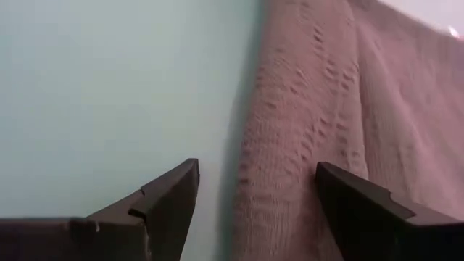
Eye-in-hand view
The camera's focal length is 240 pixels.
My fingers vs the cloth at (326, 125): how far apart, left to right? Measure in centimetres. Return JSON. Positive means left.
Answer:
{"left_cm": -4}
